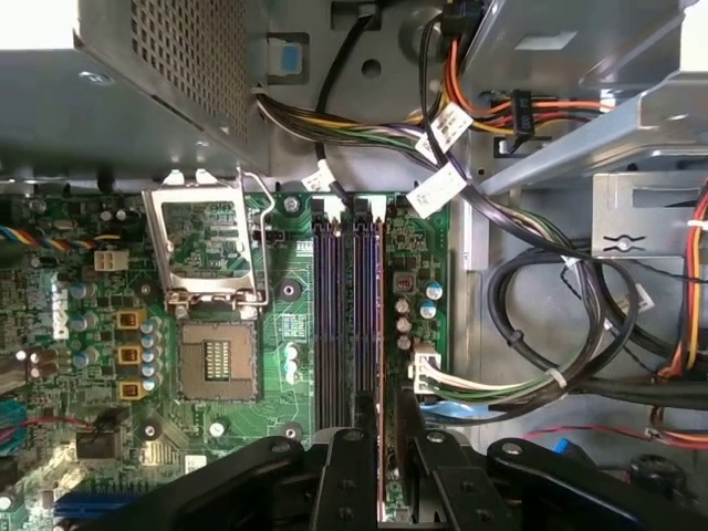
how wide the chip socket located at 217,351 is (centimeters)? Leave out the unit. 3.9
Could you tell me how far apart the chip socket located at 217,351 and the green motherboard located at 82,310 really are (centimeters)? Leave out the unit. 7.5
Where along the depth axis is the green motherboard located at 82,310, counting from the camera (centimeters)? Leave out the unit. 22.8
